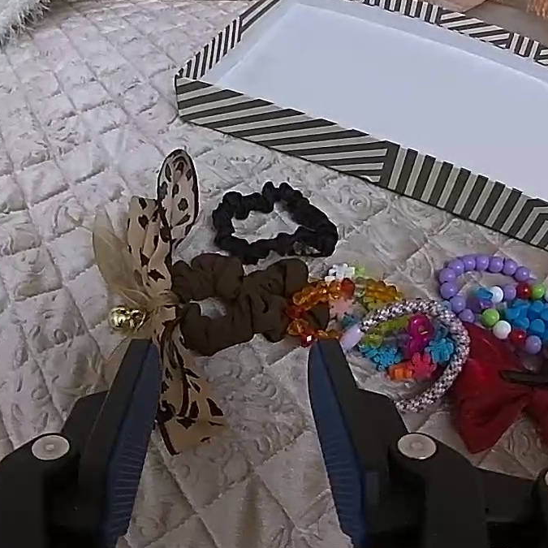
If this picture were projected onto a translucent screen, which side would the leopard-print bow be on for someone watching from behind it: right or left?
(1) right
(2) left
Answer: 1
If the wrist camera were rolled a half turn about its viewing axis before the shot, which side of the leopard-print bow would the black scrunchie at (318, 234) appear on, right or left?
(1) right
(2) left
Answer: 2
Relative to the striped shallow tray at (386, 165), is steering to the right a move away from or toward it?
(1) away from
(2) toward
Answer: 2
